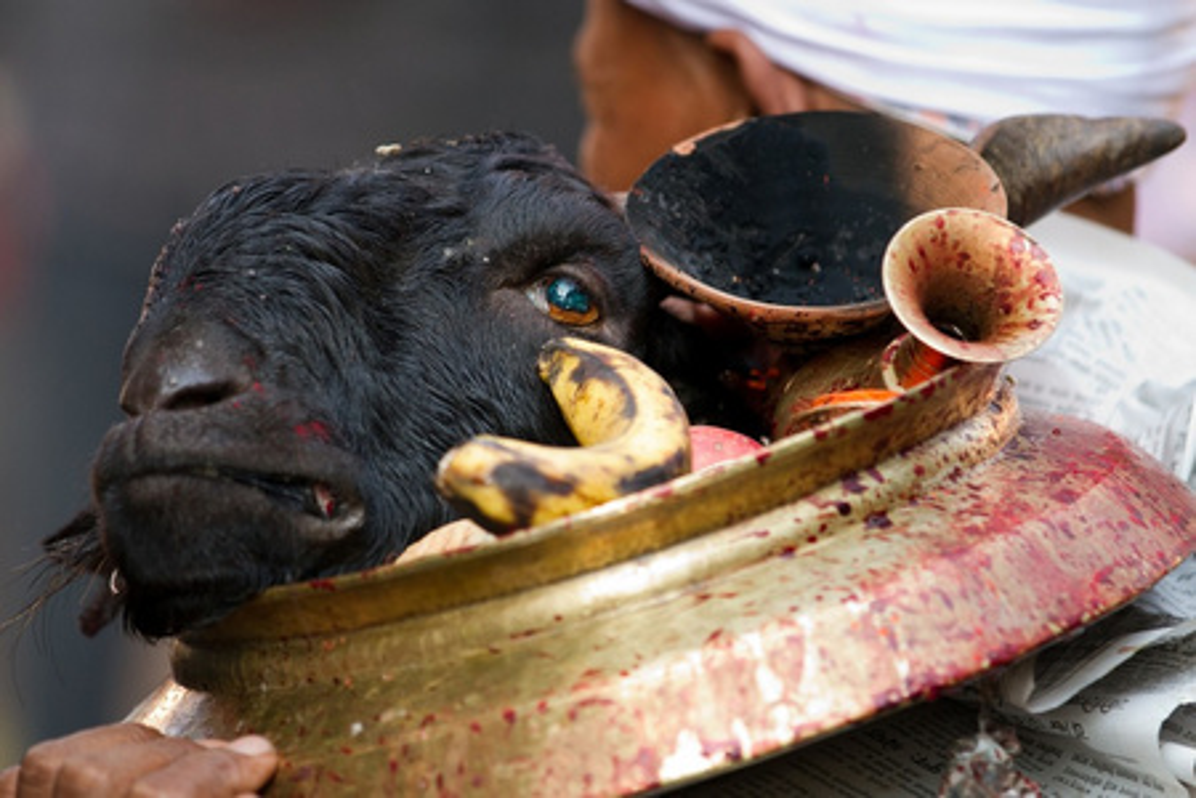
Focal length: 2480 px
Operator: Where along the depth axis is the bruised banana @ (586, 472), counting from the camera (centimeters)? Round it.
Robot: 90
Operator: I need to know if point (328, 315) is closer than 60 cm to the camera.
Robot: No
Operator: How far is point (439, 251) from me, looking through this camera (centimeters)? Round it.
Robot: 106
